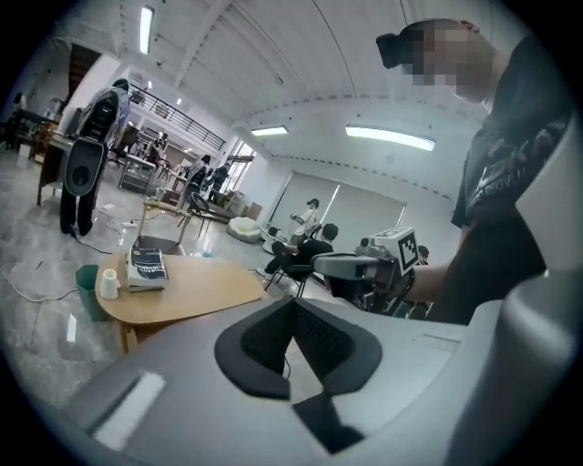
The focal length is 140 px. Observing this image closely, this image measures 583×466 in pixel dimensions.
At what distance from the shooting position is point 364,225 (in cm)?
311.9

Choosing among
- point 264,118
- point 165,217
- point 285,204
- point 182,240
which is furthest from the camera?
point 285,204

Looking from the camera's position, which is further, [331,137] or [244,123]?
[244,123]

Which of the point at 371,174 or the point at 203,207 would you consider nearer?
the point at 203,207

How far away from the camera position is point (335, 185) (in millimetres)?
3661

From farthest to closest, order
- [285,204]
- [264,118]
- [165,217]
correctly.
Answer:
[285,204], [264,118], [165,217]

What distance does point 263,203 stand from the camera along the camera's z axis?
4.79 metres

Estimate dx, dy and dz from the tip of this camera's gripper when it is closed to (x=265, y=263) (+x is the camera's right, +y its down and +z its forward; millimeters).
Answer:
(-549, 660, 2787)

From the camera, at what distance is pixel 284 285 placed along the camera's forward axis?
7.403ft

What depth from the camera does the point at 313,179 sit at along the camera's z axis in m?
4.06

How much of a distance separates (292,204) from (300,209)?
35.0 cm

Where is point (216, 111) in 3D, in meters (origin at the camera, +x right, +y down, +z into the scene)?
(-2.024, -3.260, 2.774)

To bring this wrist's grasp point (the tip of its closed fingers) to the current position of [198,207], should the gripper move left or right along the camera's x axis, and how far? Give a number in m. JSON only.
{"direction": "left", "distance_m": 1.633}

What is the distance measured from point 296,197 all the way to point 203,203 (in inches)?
106.20

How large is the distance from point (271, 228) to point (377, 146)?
330.8cm

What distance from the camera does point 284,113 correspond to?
2.27m

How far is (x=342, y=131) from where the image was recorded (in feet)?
7.01

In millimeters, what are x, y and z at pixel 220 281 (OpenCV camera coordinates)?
(-457, 337, 817)

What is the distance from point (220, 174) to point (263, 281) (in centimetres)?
427.2

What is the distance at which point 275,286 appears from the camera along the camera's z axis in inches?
83.34

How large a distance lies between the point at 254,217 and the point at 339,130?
3646 mm

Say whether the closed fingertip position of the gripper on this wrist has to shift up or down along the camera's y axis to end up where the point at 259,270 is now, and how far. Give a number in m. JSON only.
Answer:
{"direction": "down", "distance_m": 0.681}

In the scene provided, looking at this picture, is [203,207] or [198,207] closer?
[198,207]

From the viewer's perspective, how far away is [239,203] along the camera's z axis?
202.57 inches

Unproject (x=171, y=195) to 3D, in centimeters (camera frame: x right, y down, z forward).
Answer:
(-311.5, -93.0, 289.0)

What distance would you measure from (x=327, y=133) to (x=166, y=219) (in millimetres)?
3611

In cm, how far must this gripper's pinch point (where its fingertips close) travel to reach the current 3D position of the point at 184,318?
64.1
